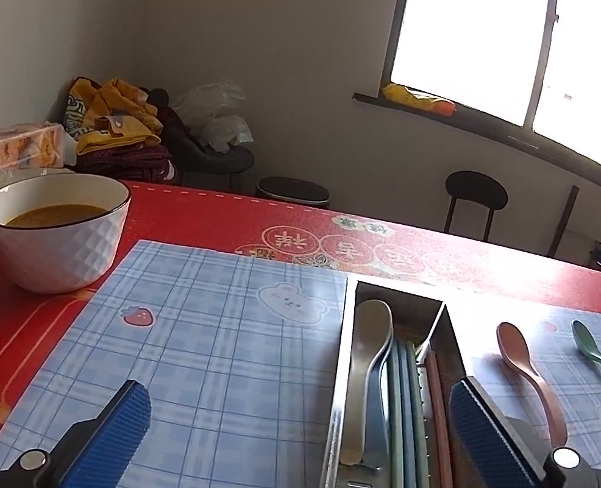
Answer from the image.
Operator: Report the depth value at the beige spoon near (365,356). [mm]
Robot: Around 251 millimeters
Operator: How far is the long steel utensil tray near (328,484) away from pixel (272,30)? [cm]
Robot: Around 126.6 centimeters
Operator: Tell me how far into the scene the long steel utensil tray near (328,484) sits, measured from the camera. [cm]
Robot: Around 13.6 centimeters
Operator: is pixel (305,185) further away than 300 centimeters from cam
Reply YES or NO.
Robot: NO
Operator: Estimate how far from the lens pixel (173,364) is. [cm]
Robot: Around 23.9 centimeters
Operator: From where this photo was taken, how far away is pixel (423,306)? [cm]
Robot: Around 31.2 centimeters
